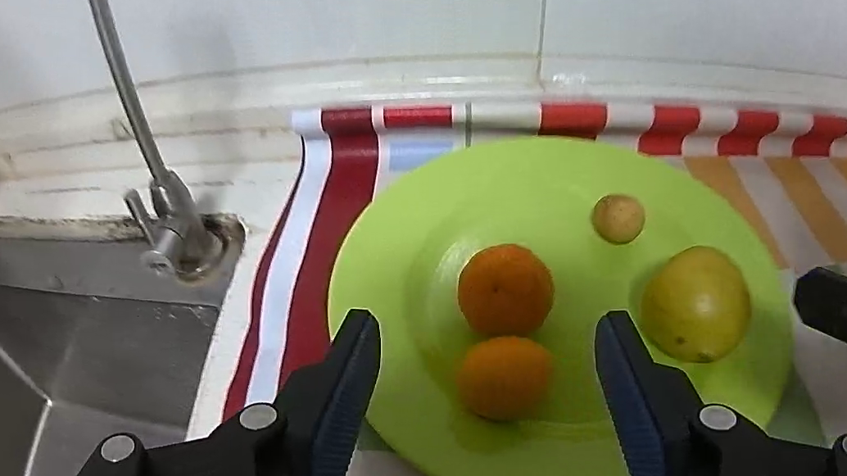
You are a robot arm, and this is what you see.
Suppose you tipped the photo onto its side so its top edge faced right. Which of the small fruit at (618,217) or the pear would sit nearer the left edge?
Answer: the pear
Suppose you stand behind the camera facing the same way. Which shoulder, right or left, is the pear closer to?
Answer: right
